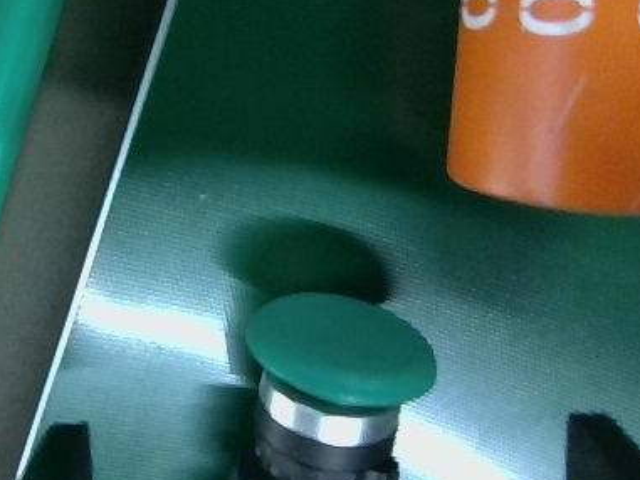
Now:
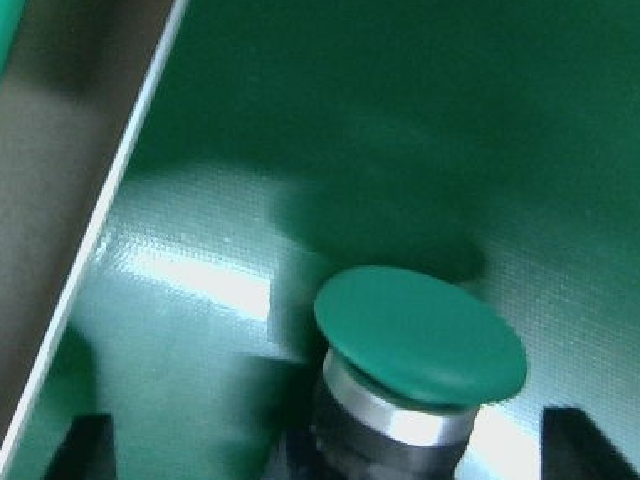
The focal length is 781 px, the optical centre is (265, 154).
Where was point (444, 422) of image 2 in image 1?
moved
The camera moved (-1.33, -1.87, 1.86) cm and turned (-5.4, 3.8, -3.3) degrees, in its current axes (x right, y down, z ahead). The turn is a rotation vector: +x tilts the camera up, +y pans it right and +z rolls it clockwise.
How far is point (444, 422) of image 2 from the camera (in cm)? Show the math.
Match in image 1: it moved, so can't triangulate
Depth by eye ≈ 12.9 cm
